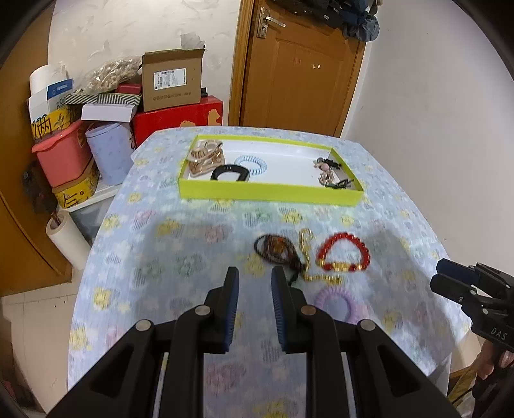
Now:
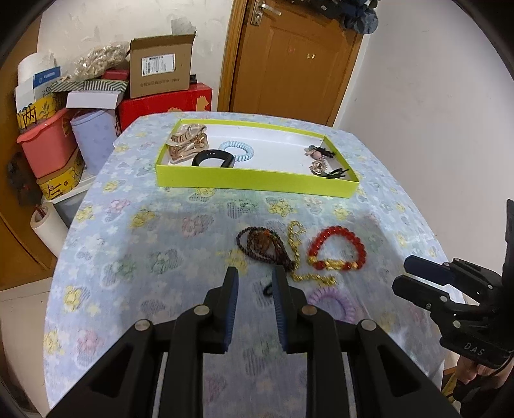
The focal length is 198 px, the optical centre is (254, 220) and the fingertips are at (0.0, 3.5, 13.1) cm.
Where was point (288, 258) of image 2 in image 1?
[299, 261]
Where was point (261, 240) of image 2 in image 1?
[276, 245]
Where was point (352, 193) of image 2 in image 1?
[358, 201]
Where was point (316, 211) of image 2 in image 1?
[325, 219]
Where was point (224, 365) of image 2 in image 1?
[244, 354]
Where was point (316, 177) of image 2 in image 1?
[324, 188]
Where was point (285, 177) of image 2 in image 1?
[296, 189]
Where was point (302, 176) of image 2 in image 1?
[311, 187]
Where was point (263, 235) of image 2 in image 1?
[277, 241]
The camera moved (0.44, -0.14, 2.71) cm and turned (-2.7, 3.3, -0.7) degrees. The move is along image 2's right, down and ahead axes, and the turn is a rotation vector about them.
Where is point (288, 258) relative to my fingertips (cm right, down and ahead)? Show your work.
Same point in image 1: (299, 261)
Lens distortion: small
Corrected for the turn = (299, 261) rotated by (2.7, -3.3, 0.7) degrees = (286, 251)
Shift in y = 251 - 258 = -7 px, too small to triangulate
Depth by eye ≈ 18.3 cm
Right of the camera = (x - centre x) * depth / focal length = (288 - 254) * 18.3 / 198 = 3.1 cm
Down from the camera = (y - centre y) * depth / focal length = (258 - 220) * 18.3 / 198 = 3.5 cm
Offset = (right, down, depth) - fingertips = (3.1, 3.5, 18.3) - (0.0, 3.5, 13.1) = (3.1, 0.0, 5.2) cm
Between the fingers? no
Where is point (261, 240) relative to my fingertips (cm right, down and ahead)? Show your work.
Same point in image 1: (276, 245)
Lens distortion: small
Corrected for the turn = (276, 245) rotated by (2.7, -3.3, 0.7) degrees = (264, 236)
Shift in y = 236 - 240 = -4 px, too small to triangulate
Depth by eye ≈ 19.6 cm
Right of the camera = (x - centre x) * depth / focal length = (261 - 254) * 19.6 / 198 = 0.7 cm
Down from the camera = (y - centre y) * depth / focal length = (240 - 220) * 19.6 / 198 = 2.0 cm
Offset = (right, down, depth) - fingertips = (0.7, 2.0, 19.6) - (0.0, 3.5, 13.1) = (0.7, -1.5, 6.5) cm
Between the fingers? no
